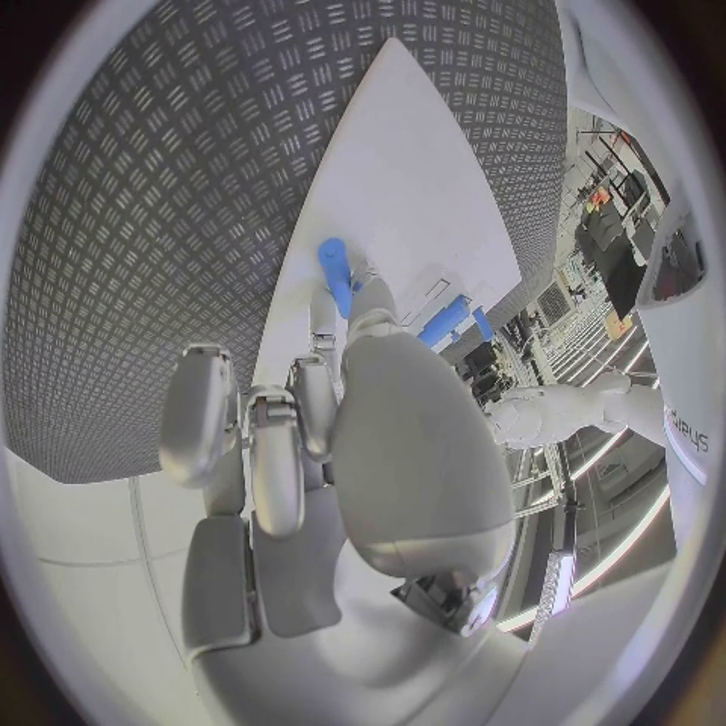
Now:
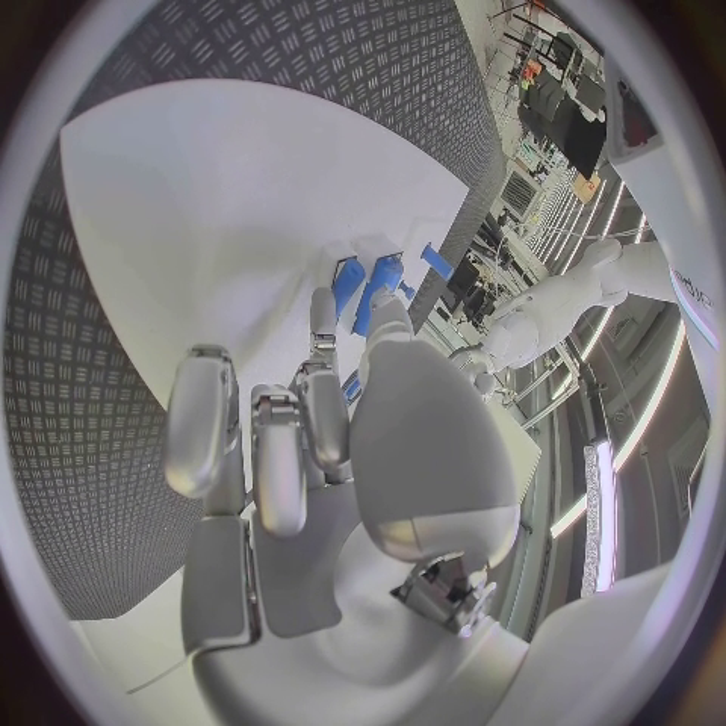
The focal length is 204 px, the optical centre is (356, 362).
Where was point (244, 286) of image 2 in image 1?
[388, 247]
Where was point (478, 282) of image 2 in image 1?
[494, 366]
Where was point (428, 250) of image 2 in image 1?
[479, 311]
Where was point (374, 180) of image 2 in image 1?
[478, 236]
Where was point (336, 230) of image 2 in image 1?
[446, 254]
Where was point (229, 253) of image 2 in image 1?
[398, 218]
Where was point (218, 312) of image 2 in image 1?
[365, 251]
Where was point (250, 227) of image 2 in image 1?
[417, 213]
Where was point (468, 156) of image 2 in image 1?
[531, 252]
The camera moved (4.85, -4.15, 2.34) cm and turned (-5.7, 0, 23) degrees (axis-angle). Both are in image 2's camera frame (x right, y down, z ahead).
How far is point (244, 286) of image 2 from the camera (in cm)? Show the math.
Match in image 1: (388, 247)
Lens distortion: too large to triangulate
Depth by eye ≈ 8.8 cm
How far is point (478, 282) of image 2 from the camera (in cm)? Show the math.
Match in image 1: (494, 366)
Lens distortion: too large to triangulate
Depth by eye ≈ 143.9 cm
